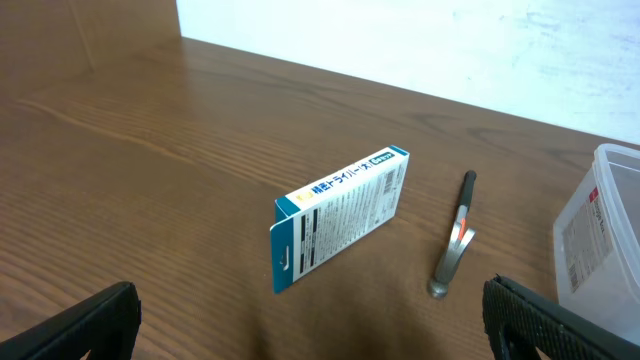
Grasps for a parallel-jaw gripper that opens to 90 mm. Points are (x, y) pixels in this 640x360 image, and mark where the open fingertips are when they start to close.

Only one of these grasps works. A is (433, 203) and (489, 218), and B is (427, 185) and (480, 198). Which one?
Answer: A

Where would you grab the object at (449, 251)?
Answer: [[433, 218], [479, 237]]

